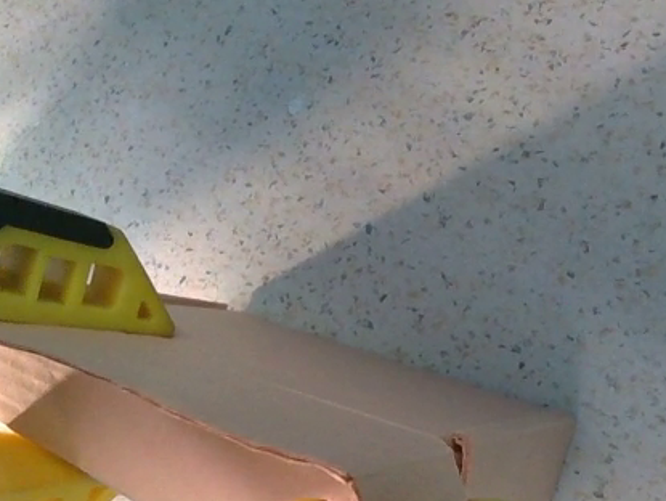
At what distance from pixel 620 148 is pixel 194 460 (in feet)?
0.563

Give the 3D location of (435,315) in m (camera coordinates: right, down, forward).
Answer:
(0.038, 0.024, 0.231)

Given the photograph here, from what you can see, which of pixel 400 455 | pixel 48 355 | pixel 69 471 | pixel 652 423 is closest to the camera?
pixel 400 455

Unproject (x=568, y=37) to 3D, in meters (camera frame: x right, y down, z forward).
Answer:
(0.087, -0.079, 0.231)

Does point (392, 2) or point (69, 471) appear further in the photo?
point (392, 2)

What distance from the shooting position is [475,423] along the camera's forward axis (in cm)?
14.3

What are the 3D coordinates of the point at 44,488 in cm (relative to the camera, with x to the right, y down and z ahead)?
(-6.9, 5.7, 15.2)

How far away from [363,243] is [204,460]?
0.470 feet

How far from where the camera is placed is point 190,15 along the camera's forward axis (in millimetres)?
338

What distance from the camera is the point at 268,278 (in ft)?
0.895

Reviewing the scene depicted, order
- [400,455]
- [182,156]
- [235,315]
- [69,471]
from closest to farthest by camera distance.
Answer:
1. [400,455]
2. [69,471]
3. [235,315]
4. [182,156]

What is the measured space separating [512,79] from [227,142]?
135mm

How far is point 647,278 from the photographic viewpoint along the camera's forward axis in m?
0.196

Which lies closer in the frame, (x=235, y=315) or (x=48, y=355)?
(x=48, y=355)

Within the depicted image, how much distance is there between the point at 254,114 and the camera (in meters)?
0.300

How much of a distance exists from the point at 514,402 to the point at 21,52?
1.202ft

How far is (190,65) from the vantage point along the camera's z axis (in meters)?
0.330

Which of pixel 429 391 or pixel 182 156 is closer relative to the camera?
pixel 429 391

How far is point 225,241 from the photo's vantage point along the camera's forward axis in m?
0.290

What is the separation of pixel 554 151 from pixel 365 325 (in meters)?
0.096

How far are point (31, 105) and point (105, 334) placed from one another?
285 mm

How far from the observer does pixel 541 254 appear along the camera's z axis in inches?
8.51

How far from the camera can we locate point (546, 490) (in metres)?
0.182
